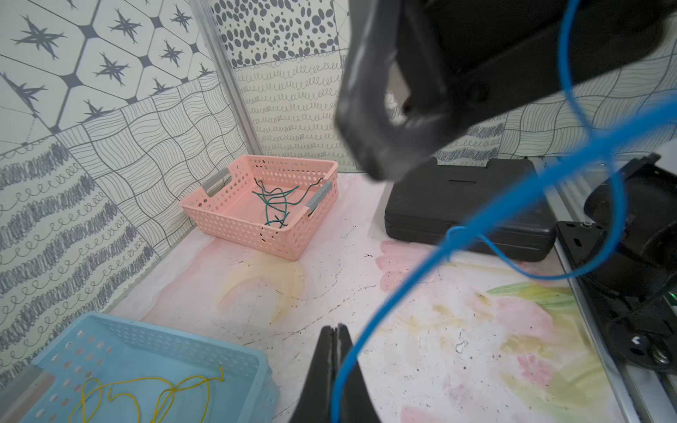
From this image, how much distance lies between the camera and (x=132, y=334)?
0.317 meters

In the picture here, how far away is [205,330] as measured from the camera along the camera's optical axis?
0.363 meters

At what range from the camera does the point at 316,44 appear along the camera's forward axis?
21.48 inches

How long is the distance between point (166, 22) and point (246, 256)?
1.680ft

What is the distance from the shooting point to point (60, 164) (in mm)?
383

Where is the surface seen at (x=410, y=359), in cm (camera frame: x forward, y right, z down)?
(28.7, 9.2, 17.3)

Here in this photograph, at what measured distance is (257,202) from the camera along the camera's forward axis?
59.7 cm

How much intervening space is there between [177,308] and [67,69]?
1.336 ft

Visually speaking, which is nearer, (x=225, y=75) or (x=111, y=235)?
(x=111, y=235)

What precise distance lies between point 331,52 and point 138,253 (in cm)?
58.5

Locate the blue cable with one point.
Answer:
[455, 234]

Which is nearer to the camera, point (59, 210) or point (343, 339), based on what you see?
point (343, 339)

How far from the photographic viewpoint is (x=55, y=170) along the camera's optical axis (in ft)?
1.239

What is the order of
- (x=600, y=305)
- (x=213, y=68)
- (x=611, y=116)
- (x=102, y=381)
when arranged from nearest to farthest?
(x=600, y=305)
(x=102, y=381)
(x=611, y=116)
(x=213, y=68)

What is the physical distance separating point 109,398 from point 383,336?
36.6 cm

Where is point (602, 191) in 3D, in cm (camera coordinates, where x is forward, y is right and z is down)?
(25.8, 29.2, -1.5)

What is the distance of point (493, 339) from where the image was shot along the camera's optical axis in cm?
28.5

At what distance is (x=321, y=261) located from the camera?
0.424 metres
